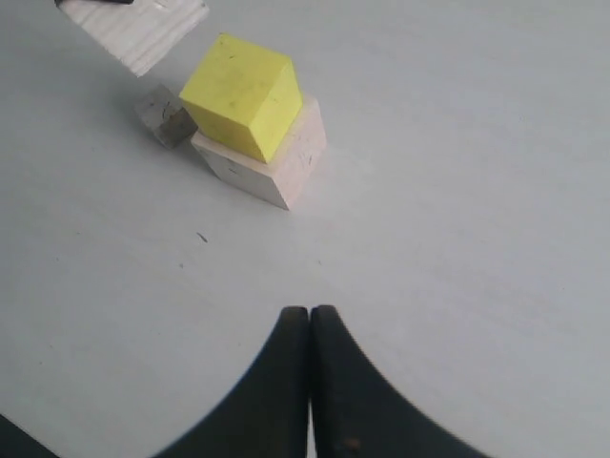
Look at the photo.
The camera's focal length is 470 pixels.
Along the viewing direction, how far away is the spot at pixel (92, 222)? Use inches.
Answer: 18.6 in
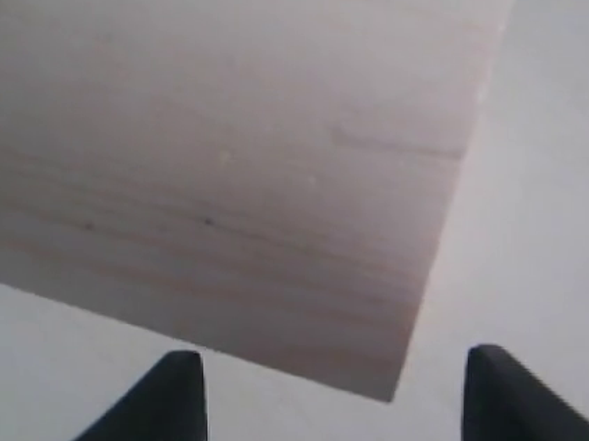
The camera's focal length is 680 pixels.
Along the viewing direction, how far away is the spot at pixel (191, 288)? Use inches.
Answer: 4.2 in
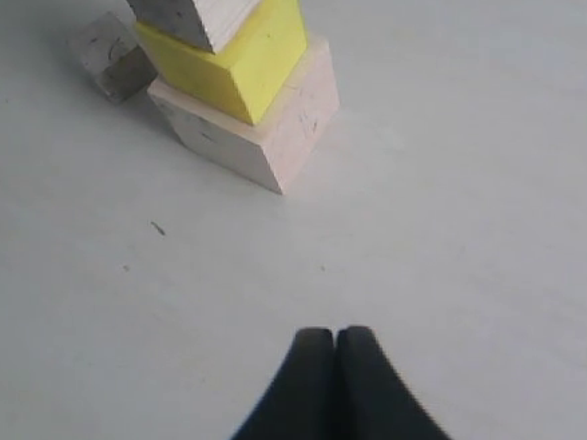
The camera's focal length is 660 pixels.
Along the viewing direction, how far away is the spot at pixel (550, 428)? Use inches.
Answer: 14.4 in
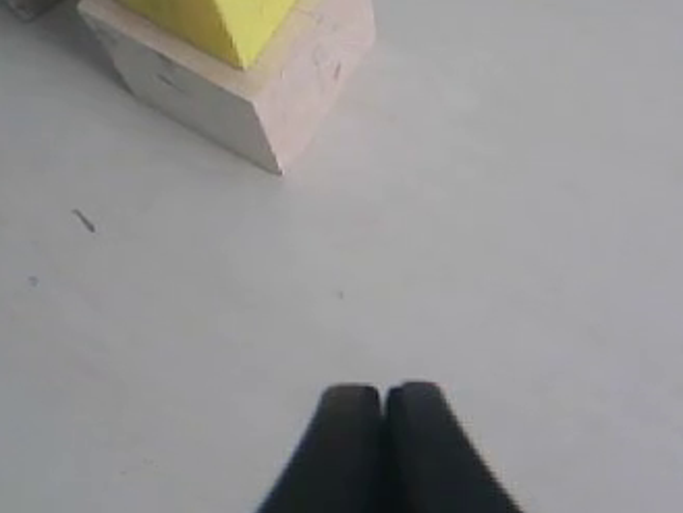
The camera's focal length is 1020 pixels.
Along the viewing direction, how far away is the spot at pixel (347, 225)? Use inches.
Answer: 16.9 in
